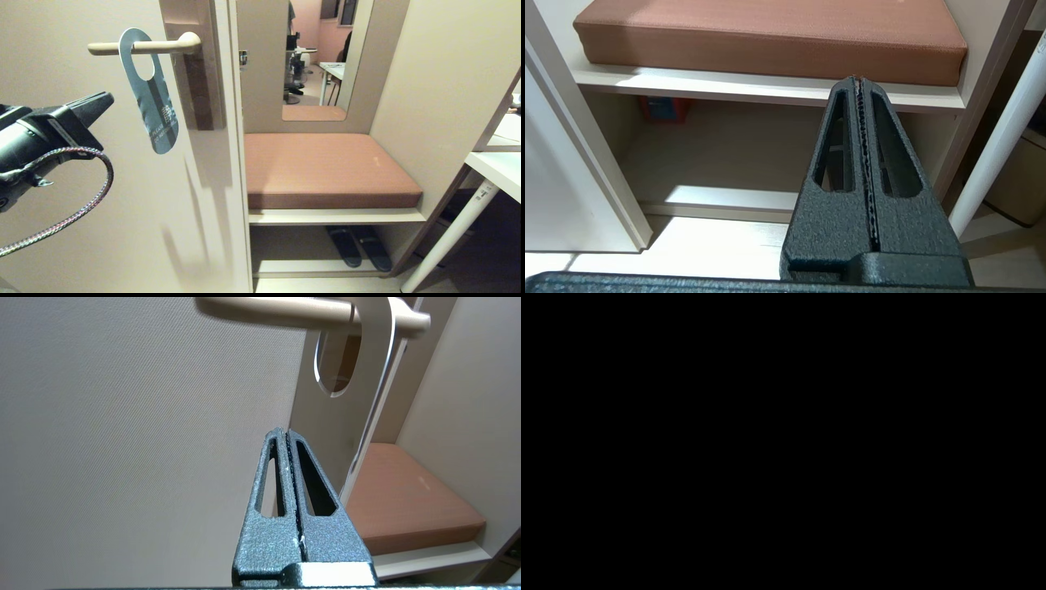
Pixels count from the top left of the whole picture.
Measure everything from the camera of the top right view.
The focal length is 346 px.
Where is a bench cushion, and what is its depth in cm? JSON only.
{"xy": [772, 4], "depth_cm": 64.8}
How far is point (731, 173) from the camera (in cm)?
90.9
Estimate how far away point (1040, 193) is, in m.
0.830
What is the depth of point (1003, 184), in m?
0.889
